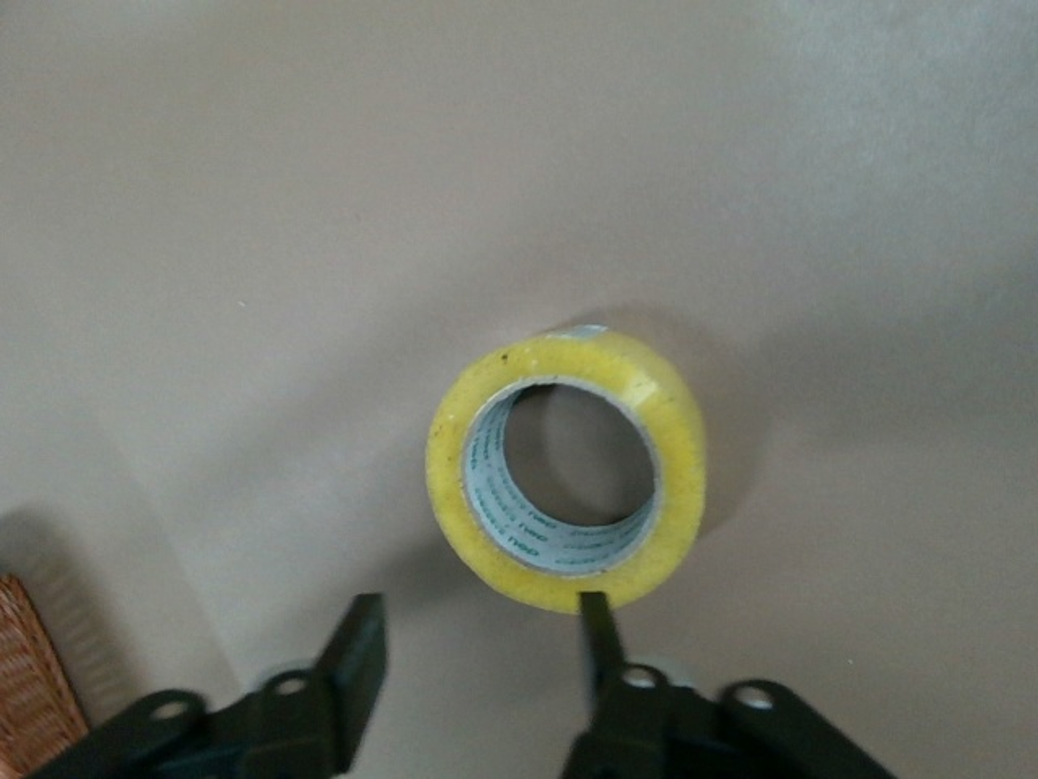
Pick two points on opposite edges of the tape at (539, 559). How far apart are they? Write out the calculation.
Actual size: about 10.4 cm
Opposite edges: (430, 499), (703, 444)
Size in the image = sqrt((703 - 430)^2 + (499 - 444)^2) = 278 px
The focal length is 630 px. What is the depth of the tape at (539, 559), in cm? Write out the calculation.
Depth = focal length * actual size / size in the image = 630 * 10.4 / 278 = 23.6 cm
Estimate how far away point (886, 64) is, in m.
0.224
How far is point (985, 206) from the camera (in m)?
0.222
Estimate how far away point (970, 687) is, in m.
0.249
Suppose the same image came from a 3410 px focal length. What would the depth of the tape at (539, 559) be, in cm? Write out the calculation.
Depth = focal length * actual size / size in the image = 3410 * 10.4 / 278 = 127.6 cm
